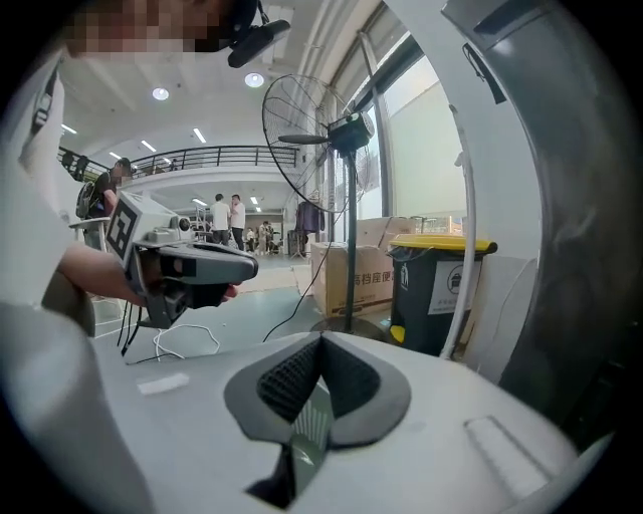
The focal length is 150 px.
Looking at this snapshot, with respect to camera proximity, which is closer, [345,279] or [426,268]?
[426,268]

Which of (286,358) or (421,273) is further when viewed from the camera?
(421,273)

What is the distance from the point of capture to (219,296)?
7.09 inches

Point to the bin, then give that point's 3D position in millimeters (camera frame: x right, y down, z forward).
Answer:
(442, 292), at (457, 124, 475)

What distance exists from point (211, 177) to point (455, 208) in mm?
5573

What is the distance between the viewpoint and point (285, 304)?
3.852ft

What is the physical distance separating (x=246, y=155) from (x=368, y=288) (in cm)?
539.8

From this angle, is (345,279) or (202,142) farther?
(202,142)

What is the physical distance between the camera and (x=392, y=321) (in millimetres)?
788

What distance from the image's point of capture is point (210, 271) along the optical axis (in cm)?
13.4

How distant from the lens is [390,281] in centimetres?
103.4

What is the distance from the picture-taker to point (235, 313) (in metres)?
0.98

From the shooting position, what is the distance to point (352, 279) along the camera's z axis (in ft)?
2.26

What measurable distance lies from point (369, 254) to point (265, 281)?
51.39 inches

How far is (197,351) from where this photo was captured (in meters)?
0.55

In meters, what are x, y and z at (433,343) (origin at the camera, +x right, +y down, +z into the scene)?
(0.475, 0.355, 0.506)

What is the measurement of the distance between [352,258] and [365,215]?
60.39 inches

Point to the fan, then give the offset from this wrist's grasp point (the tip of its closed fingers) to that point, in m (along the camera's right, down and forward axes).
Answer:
[331, 132], offset (0.054, -0.636, 0.465)

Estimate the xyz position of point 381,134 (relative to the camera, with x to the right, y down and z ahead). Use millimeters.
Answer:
(688, -1432, 1369)
